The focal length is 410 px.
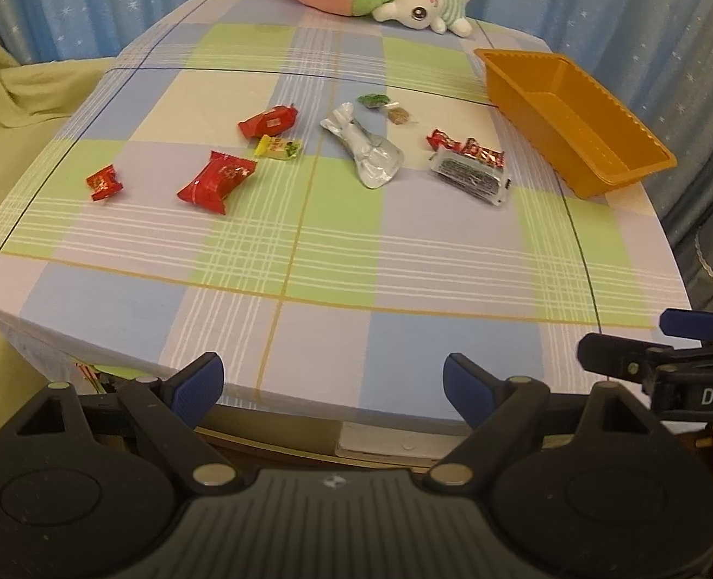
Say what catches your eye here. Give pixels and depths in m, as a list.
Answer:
- small red candy (104, 183): 0.329 m
- silver pouch (366, 153): 0.394 m
- big red packet (217, 181): 0.333 m
- checked tablecloth (333, 253): 0.342 m
- empty orange tray (578, 120): 0.533 m

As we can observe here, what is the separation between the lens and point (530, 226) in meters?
0.39

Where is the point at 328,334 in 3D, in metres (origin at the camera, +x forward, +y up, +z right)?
(0.302, -0.034, -0.021)

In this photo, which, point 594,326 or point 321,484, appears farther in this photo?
point 594,326

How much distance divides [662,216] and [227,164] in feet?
4.99

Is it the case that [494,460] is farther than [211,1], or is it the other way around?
[211,1]

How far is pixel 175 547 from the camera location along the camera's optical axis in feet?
0.14

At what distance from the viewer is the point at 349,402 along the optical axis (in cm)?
27.6

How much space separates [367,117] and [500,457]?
455mm

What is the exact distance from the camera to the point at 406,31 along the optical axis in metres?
0.62

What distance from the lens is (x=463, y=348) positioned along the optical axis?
12.22 inches

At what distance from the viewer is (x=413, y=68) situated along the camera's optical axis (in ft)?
1.79

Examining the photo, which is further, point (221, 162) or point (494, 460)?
point (221, 162)

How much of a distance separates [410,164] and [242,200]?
7.16 inches

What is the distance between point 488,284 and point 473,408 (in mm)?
249

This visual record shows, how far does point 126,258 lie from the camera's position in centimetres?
31.1

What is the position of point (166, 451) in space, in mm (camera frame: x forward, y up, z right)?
(65, -31, -35)

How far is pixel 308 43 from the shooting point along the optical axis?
551 mm
